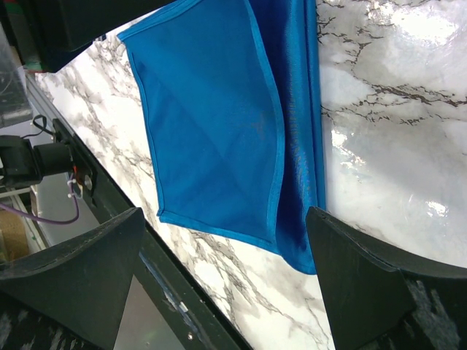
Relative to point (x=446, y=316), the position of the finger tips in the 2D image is higher.
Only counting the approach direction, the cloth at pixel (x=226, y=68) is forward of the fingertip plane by 0.152 meters.
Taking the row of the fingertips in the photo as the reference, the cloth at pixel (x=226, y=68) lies above it.
